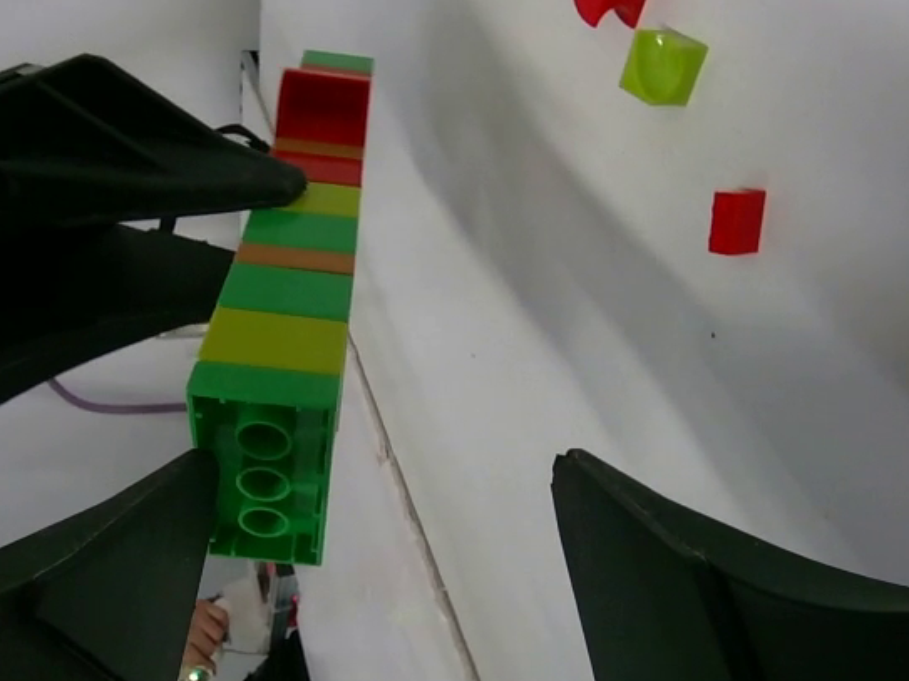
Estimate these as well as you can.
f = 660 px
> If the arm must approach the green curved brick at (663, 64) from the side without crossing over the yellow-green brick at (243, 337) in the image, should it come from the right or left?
Right
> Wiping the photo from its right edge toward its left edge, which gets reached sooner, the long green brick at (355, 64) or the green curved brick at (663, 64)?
The green curved brick
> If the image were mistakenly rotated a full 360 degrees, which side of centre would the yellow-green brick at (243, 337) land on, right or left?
Left
